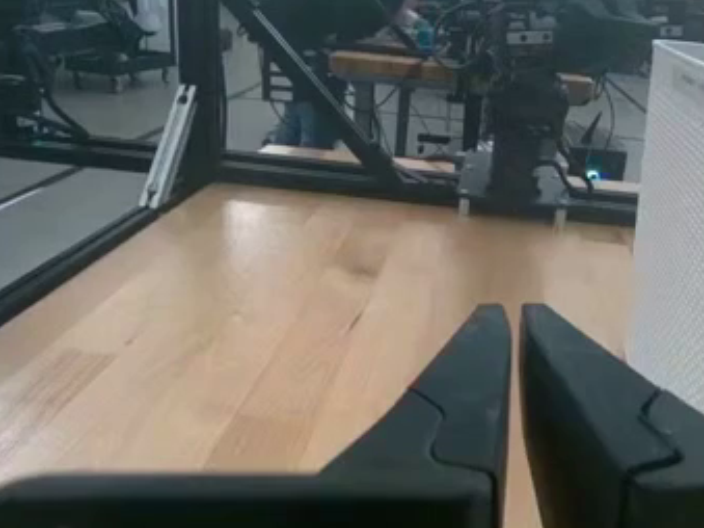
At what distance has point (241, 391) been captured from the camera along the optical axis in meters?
0.431

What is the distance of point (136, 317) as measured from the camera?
0.517 meters

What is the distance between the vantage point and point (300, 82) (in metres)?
0.749

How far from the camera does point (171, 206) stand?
729 mm

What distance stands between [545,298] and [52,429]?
36.6 centimetres

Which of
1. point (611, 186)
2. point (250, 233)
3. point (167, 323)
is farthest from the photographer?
point (611, 186)

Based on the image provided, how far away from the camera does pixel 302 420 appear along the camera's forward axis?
40.5 cm

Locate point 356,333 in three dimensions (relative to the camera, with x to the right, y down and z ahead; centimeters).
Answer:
(0.5, 5.0, 49.9)

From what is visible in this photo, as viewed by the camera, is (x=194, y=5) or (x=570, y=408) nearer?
(x=570, y=408)

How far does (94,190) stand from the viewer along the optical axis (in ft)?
2.528

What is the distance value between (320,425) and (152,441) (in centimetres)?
9.0

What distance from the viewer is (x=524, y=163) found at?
0.726 meters

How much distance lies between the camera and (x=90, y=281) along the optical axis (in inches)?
22.35

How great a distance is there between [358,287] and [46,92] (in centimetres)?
50.9

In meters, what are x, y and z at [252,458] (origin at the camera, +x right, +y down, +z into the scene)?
(-0.051, 0.103, 0.375)

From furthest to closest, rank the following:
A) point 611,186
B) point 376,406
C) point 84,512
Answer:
point 611,186 > point 376,406 > point 84,512

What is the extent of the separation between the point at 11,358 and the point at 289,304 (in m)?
0.184

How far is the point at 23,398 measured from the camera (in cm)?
42.3

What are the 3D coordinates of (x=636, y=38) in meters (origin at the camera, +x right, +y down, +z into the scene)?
(0.231, -0.183, 0.509)

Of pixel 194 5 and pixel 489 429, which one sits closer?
pixel 489 429

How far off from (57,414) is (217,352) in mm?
101

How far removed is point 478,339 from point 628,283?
1.799ft
